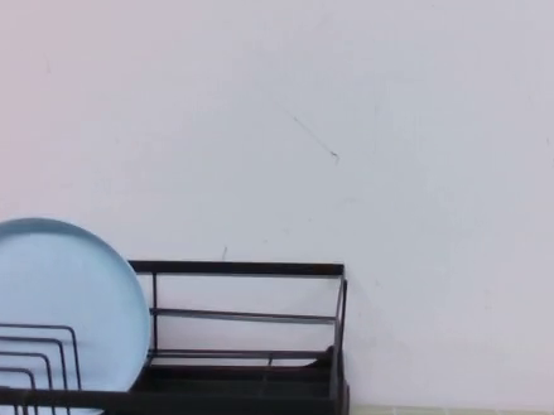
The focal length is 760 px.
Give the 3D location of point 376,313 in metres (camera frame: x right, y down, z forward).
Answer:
(0.099, 0.105, 0.753)

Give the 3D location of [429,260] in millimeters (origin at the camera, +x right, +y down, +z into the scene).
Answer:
(147, 51, 732)

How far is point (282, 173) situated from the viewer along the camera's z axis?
729 mm

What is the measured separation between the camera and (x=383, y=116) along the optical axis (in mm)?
703

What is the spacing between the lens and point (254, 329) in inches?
30.95

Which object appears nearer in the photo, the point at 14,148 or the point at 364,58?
the point at 364,58

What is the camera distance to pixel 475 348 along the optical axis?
0.747 m

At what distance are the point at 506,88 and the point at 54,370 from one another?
468 millimetres

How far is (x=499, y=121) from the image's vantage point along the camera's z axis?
2.264 feet

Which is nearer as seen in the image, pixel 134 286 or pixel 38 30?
pixel 134 286

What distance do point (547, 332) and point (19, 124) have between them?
0.546 meters

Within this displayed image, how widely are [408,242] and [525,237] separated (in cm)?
11.0

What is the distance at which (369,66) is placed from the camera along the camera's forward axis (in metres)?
0.692

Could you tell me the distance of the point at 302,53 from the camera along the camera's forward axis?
696 mm

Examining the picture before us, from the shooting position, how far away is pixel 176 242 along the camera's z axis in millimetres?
762

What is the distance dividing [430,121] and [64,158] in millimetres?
352

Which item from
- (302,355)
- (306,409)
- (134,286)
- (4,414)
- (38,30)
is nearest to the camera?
(306,409)

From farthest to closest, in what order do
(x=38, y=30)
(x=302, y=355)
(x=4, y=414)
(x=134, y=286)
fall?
1. (x=302, y=355)
2. (x=38, y=30)
3. (x=134, y=286)
4. (x=4, y=414)

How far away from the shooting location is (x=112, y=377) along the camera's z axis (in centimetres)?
67.4

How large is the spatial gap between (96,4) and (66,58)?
0.059m

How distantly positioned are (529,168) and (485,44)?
4.75 inches

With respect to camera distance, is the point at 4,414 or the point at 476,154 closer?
the point at 4,414

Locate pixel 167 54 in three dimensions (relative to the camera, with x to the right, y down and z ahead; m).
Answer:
(-0.101, -0.141, 0.711)
